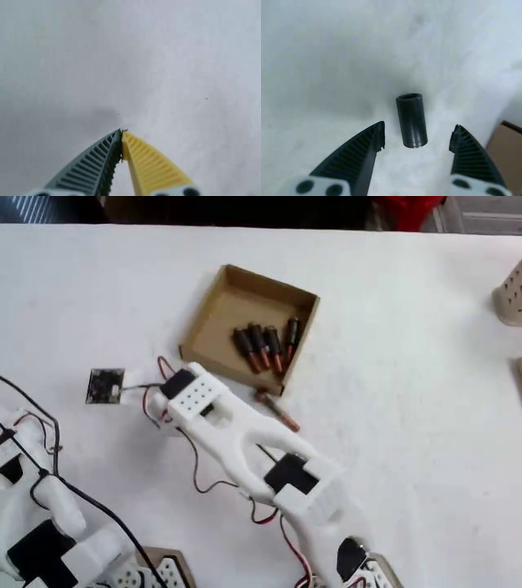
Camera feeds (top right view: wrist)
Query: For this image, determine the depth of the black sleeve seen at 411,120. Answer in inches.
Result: Close to 4.8 in.
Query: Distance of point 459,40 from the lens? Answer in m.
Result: Close to 0.134 m.
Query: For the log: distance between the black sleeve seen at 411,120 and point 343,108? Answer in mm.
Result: Approximately 49 mm.
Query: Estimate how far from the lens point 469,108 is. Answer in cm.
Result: Approximately 15.0 cm.
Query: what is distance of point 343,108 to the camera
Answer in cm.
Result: About 12.9 cm.
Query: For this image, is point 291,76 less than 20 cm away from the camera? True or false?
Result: True
